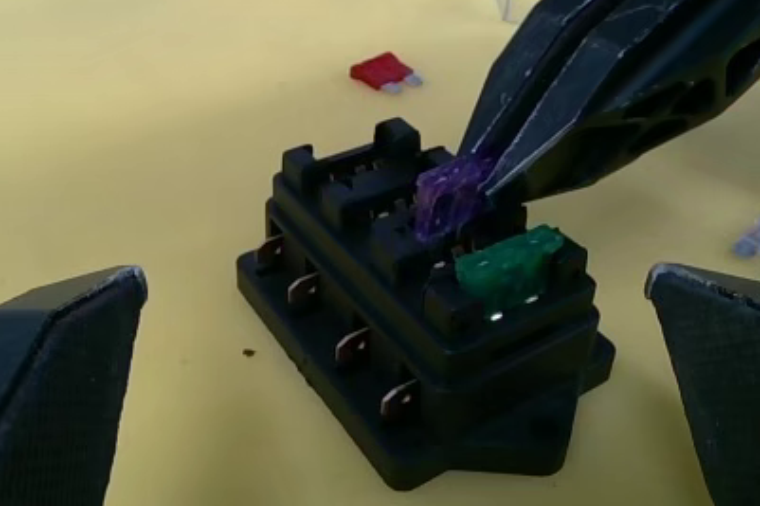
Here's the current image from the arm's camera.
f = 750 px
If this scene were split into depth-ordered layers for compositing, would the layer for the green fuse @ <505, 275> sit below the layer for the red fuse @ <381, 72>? no
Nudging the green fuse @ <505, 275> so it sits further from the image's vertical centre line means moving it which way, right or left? right
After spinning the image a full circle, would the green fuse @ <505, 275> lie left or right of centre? right
